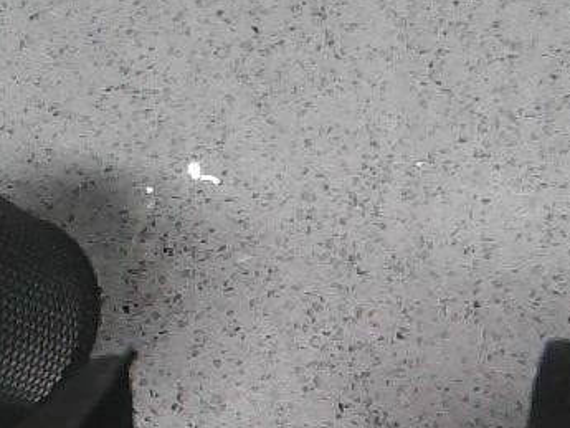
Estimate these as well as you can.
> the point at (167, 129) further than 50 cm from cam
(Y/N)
N.
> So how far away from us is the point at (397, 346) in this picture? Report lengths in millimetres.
Approx. 268 mm.
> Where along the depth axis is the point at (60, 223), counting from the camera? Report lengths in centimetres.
Approx. 30.7 cm.
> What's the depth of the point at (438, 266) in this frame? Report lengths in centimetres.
Approx. 27.5 cm.
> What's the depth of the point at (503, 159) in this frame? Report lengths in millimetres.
Approx. 283 mm.
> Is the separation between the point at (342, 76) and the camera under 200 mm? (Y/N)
N.
